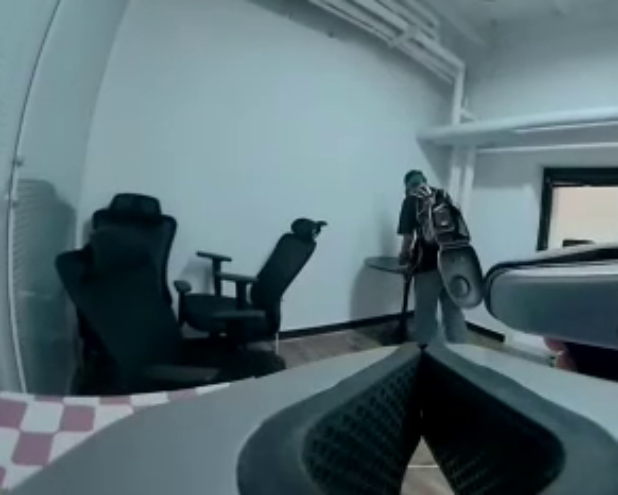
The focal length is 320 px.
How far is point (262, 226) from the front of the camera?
2510 mm

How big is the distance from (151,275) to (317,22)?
227.1 centimetres

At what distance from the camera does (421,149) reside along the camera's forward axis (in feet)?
10.135

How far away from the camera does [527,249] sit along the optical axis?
8.441ft

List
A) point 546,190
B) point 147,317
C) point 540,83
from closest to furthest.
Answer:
point 147,317, point 540,83, point 546,190

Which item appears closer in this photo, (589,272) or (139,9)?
(589,272)

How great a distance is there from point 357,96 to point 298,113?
617 mm

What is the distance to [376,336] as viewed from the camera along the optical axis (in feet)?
9.817

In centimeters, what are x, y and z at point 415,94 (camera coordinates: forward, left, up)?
(290.5, -103.7, 158.3)

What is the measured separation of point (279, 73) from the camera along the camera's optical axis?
2.299m

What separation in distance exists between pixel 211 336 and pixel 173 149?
4.002 ft

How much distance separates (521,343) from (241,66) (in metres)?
3.369

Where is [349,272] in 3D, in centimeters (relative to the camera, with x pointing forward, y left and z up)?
(295.8, -35.9, -23.8)

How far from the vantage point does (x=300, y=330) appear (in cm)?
284.5

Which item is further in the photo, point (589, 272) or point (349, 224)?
point (349, 224)

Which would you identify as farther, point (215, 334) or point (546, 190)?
point (546, 190)

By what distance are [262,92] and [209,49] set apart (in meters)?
0.490

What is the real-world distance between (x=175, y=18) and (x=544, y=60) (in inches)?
121.61

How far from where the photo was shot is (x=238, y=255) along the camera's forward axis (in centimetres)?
247.9

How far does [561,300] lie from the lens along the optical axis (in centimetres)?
8.9

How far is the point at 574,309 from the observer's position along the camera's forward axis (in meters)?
0.086

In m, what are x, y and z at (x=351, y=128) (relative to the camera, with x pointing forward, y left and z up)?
(2.667, -0.338, 1.041)

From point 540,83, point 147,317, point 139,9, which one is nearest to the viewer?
point 147,317
